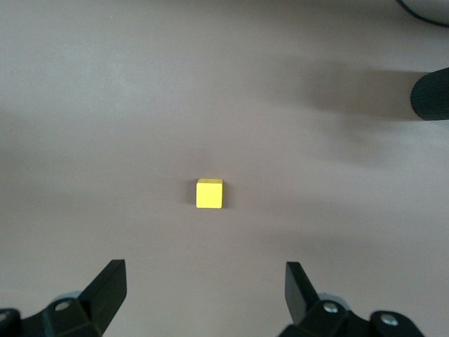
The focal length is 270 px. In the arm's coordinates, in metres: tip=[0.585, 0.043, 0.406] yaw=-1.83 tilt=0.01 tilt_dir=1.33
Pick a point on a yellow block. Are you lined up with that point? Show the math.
Yellow block: pixel (209, 189)
Where the gripper would land: (221, 175)
Gap right in the picture ≈ -0.023 m
Gap up in the picture ≈ -0.019 m
Picture right, in the arm's axes = (cos(yaw), sin(yaw)) = (cos(-1.83), sin(-1.83)) = (-0.256, -0.967)
Picture up, in the arm's axes = (-sin(yaw), cos(yaw)) = (0.967, -0.256)
Move = gap right × picture right + gap up × picture up = -0.023 × (-0.256, -0.967) + (-0.019) × (0.967, -0.256) = (-0.012, 0.027) m
Target = tip + move = (0.585, 0.043) + (-0.012, 0.027) = (0.573, 0.070) m
Distance to move = √((-0.012)² + 0.027²) = 0.030 m
Lined up (within 0.02 m)? 0.030 ≥ 0.02, so no
